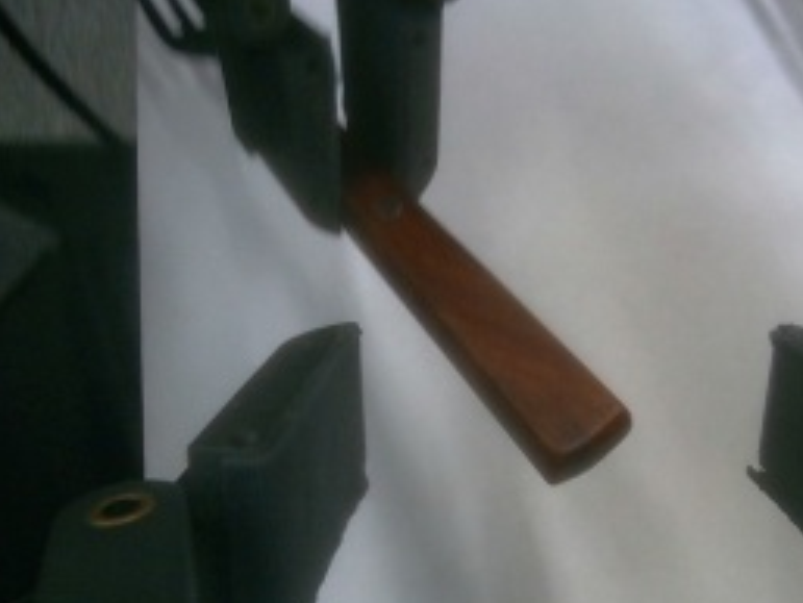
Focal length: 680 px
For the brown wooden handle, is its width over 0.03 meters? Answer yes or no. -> no
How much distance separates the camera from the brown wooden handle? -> 0.104 meters
